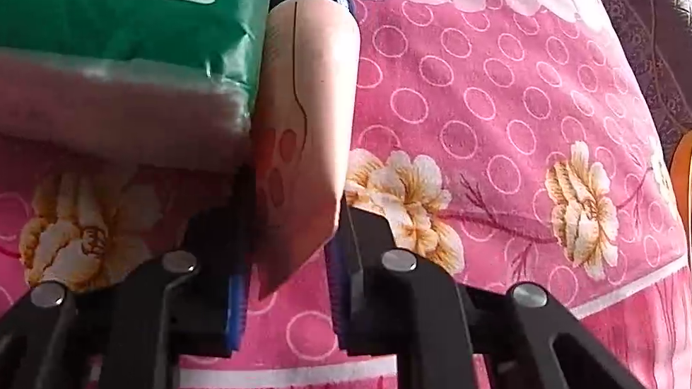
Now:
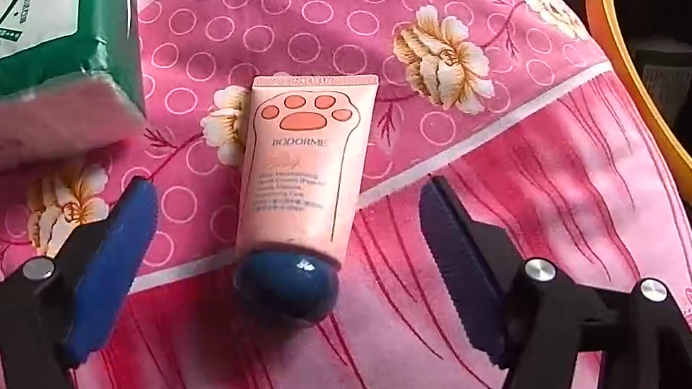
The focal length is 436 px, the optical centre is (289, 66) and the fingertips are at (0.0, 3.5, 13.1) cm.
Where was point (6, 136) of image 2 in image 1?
[35, 106]
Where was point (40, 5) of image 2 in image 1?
out of view
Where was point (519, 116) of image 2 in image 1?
[626, 293]
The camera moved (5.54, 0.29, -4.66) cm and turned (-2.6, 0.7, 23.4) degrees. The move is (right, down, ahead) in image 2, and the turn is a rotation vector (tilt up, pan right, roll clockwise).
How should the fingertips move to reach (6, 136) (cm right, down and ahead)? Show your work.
In image 1: (35, 106)
Lens distortion: too large to triangulate
Depth ≈ 14.3 cm
Right of the camera ≈ -11.1 cm
Down from the camera ≈ 2.7 cm
From the fingertips = (right, down, depth) - fingertips = (-11.1, 2.7, 14.3) - (0.0, 3.5, 13.1) = (-11.1, -0.8, 1.2) cm
Between the fingers? no
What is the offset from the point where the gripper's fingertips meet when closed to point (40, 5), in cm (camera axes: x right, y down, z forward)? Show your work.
In image 1: out of view, so can't triangulate
Depth ≈ 14.6 cm
Right of the camera ≈ -9.5 cm
Down from the camera ≈ -2.4 cm
From the fingertips = (right, down, depth) - fingertips = (-9.5, -2.4, 14.6) - (0.0, 3.5, 13.1) = (-9.5, -5.9, 1.5) cm
Between the fingers? no
